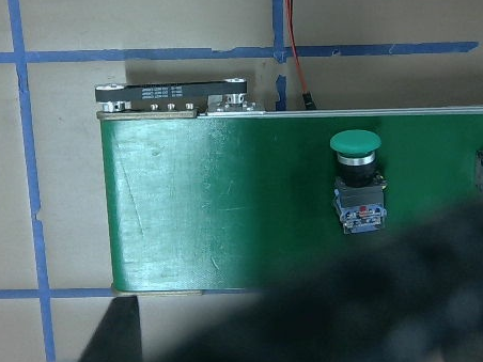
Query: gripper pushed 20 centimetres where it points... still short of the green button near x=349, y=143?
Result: Yes.
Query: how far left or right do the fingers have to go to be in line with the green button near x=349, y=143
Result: Right: 7 centimetres.
